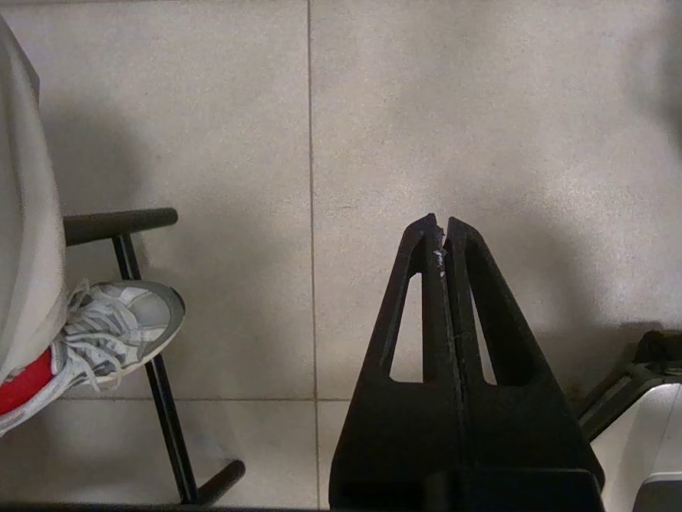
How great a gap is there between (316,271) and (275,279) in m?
0.062

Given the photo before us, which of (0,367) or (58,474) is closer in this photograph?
(0,367)

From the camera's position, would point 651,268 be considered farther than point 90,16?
No

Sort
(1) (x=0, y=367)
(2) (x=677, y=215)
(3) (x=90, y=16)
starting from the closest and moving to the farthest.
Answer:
1. (1) (x=0, y=367)
2. (2) (x=677, y=215)
3. (3) (x=90, y=16)

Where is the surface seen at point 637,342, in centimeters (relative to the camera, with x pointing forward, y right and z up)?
(66.8, 42.3, -12.4)

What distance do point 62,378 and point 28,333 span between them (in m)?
0.162

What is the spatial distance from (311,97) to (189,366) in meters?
0.432

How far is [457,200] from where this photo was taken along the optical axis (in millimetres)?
697

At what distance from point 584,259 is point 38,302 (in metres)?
0.632

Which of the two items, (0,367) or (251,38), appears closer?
(0,367)

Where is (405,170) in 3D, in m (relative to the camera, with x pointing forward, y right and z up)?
(0.706, 0.093, 0.122)

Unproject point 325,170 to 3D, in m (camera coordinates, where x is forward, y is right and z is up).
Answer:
(0.722, -0.019, 0.123)

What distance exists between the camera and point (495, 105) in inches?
26.79

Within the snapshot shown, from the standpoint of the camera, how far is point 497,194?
68.8cm

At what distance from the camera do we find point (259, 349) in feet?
2.466

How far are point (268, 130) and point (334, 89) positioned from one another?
110mm

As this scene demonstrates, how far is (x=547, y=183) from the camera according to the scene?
2.218 ft

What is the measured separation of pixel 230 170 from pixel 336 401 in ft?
1.210

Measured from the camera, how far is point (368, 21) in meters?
0.699

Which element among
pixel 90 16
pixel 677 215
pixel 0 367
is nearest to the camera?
pixel 0 367

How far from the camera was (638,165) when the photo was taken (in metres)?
0.654

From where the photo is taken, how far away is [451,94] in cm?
68.9

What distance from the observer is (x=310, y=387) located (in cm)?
74.5
